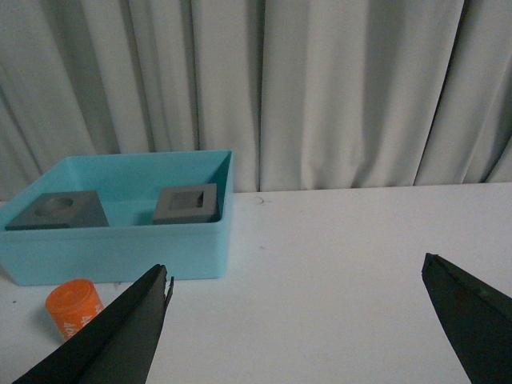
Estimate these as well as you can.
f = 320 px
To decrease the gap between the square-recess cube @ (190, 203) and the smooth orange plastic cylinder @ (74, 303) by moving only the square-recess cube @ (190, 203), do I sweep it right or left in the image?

left

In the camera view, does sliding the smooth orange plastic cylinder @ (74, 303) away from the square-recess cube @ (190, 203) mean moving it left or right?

left

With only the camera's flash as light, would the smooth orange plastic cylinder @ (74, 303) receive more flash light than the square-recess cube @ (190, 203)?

yes

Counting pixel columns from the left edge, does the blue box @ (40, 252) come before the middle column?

yes

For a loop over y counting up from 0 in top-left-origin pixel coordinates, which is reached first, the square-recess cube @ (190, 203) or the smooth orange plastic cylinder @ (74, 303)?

the square-recess cube

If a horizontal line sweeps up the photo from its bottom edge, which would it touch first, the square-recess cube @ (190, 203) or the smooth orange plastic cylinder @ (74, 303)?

the smooth orange plastic cylinder

